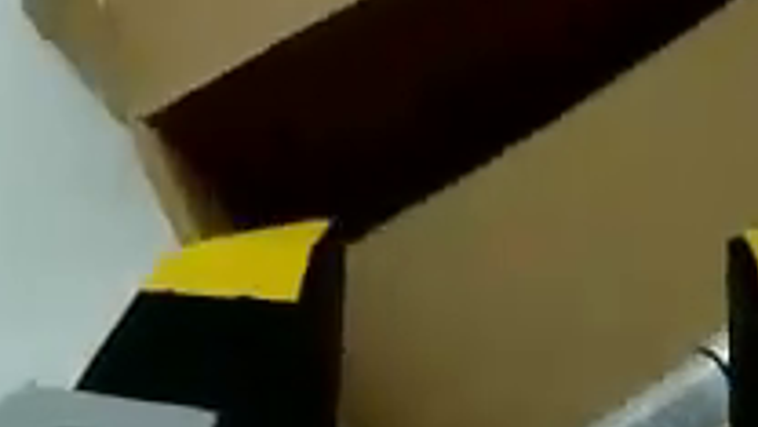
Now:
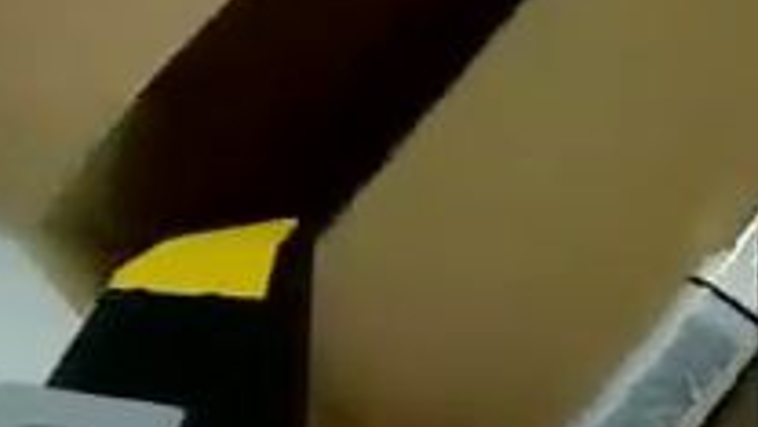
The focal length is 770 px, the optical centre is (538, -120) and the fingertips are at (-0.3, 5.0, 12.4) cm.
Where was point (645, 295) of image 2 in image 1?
[657, 354]
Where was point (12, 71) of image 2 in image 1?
out of view
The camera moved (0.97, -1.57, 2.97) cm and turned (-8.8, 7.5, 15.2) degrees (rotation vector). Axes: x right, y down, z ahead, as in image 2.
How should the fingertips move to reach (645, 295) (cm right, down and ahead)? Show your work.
In image 1: (657, 354)
Lens distortion: too large to triangulate
Depth ≈ 20.2 cm
Right of the camera ≈ 3.2 cm
Down from the camera ≈ 12.2 cm
From the fingertips = (right, down, depth) − fingertips = (3.2, 12.2, 20.2) − (-0.3, 5.0, 12.4) = (3.5, 7.2, 7.8) cm
Between the fingers? no
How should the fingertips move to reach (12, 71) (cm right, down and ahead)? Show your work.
In image 1: out of view, so can't triangulate
Depth ≈ 17.2 cm
Right of the camera ≈ -14.5 cm
Down from the camera ≈ 5.3 cm
From the fingertips = (right, down, depth) − fingertips = (-14.5, 5.3, 17.2) − (-0.3, 5.0, 12.4) = (-14.2, 0.3, 4.8) cm
Between the fingers? no
